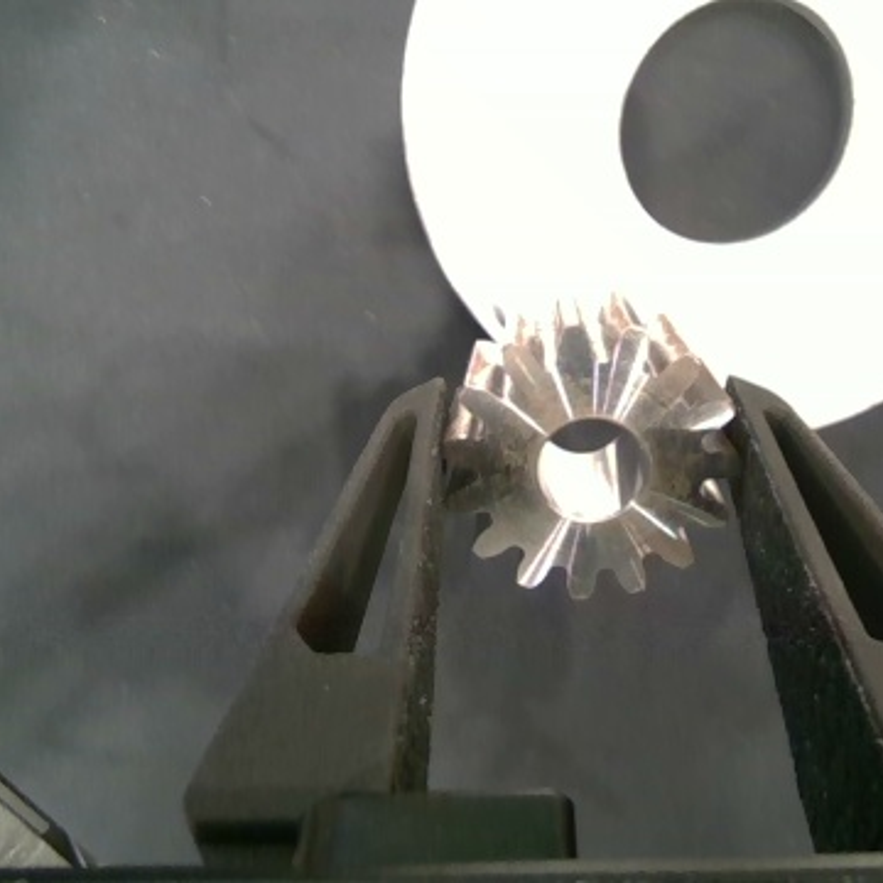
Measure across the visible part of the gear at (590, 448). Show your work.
True size ≈ 3.8 cm
Opposite edges: (577, 306), (602, 570)
Apparent size = √((602 − 577)² + (570 − 306)²) = 265 px
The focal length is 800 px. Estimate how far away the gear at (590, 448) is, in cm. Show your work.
Depth = focal length × true size / apparent size = 800 × 3.8 / 265 = 11.5 cm
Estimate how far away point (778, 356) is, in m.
0.18
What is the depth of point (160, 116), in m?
0.17
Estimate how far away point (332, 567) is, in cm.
8.7
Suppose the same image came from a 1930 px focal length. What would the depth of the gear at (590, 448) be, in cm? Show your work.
Depth = focal length × true size / apparent size = 1930 × 3.8 / 265 = 27.7 cm
